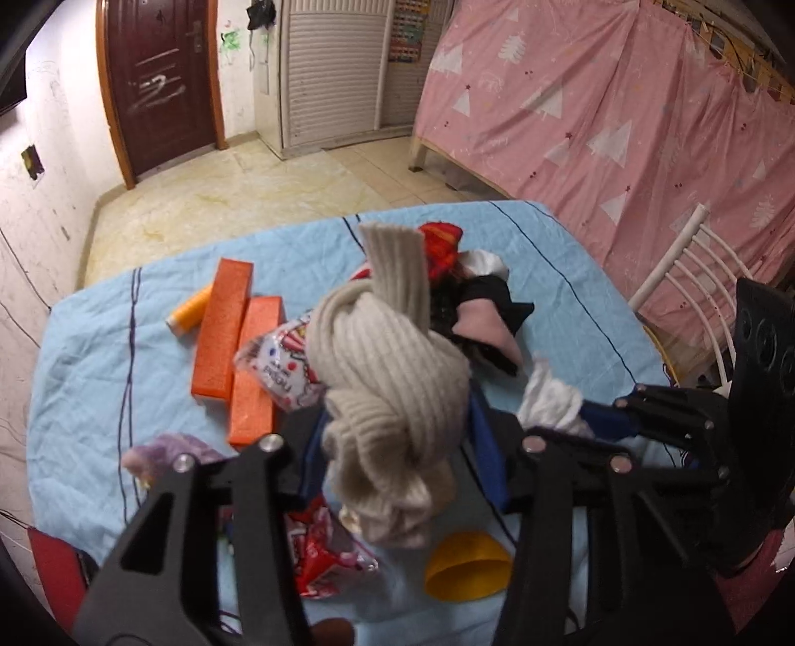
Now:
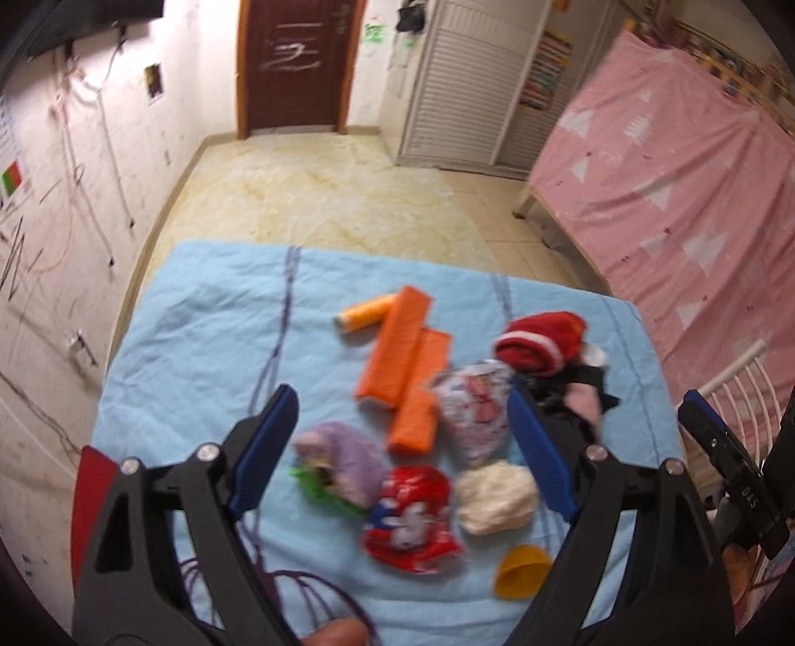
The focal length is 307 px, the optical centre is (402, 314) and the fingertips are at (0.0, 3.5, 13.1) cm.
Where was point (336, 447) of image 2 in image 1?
[158, 465]
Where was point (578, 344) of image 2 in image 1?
[454, 255]
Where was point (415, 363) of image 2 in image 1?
[239, 342]
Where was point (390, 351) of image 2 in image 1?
[208, 337]
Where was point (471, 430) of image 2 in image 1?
[304, 398]
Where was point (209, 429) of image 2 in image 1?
[96, 477]
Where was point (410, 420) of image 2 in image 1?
[240, 412]
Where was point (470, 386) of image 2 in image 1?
[285, 344]
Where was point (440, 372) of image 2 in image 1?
[255, 341]
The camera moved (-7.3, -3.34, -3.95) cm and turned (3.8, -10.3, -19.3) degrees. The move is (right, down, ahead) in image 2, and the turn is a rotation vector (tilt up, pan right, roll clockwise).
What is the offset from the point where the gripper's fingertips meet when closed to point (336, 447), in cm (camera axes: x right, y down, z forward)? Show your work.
Same point in image 1: (158, 465)
Lens distortion: too large to triangulate
Depth by eye ≈ 14.6 cm
Right of the camera ≈ -3.4 cm
Down from the camera ≈ 6.9 cm
Offset = (right, down, depth) - fingertips = (-3.4, 6.9, 14.6) - (0.0, 3.5, 13.1) = (-3.4, 3.4, 1.5) cm
Would closing now pinch that exact spot? no
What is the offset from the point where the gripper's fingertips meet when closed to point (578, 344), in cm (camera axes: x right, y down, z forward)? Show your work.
Same point in image 1: (454, 255)
Lens distortion: too large to triangulate
Depth by eye ≈ 23.0 cm
Right of the camera ≈ 15.0 cm
Down from the camera ≈ 2.6 cm
Offset = (right, down, depth) - fingertips = (15.0, 2.6, 23.0) - (0.0, 3.5, 13.1) = (15.0, -0.9, 9.9) cm
Would closing now pinch that exact spot? no
